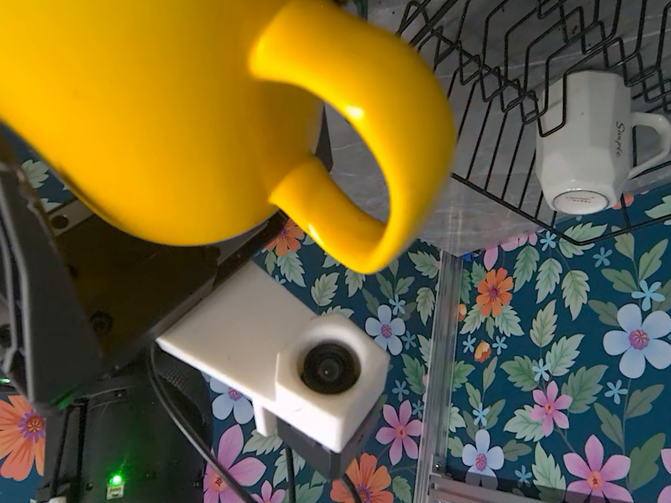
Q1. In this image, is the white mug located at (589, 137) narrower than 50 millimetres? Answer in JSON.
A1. {"answer": false}

